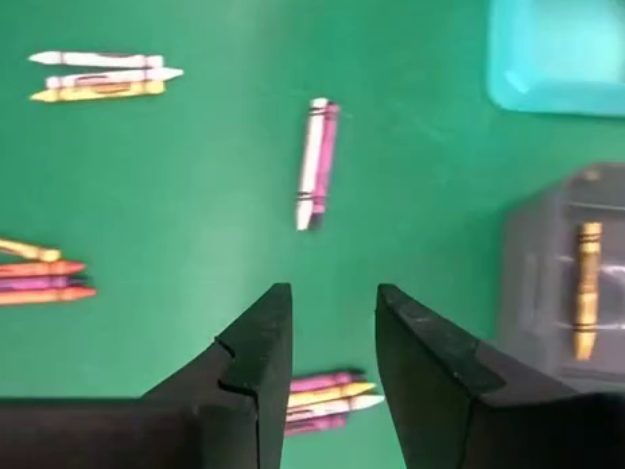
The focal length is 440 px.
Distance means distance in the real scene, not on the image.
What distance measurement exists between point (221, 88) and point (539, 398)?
0.300m

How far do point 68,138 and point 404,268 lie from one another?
0.256 m

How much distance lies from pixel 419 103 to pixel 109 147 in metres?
0.224

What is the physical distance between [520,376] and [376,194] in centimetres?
25.1

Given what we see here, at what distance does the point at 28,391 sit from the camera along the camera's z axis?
29.3 cm

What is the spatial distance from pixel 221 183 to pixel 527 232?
20.2 cm

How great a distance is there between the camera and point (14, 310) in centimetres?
29.6

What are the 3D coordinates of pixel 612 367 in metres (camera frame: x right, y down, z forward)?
(0.205, 0.091, 0.303)

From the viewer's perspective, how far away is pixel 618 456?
0.129ft

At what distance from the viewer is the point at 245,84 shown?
0.314 meters

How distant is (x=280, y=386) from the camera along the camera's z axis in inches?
3.05

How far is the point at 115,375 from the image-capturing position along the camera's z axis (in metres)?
0.296

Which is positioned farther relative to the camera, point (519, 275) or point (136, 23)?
point (136, 23)

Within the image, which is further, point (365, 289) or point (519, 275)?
point (365, 289)

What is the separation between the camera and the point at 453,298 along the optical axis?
30.8 cm

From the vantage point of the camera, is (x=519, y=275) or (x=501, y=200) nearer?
(x=519, y=275)

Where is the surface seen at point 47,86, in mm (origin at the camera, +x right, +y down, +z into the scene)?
(-190, -106, 308)

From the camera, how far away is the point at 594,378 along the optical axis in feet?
0.991

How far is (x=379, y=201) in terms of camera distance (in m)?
0.311

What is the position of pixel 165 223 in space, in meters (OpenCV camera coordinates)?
(-0.103, -0.008, 0.305)

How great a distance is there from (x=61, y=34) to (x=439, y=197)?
29.8cm
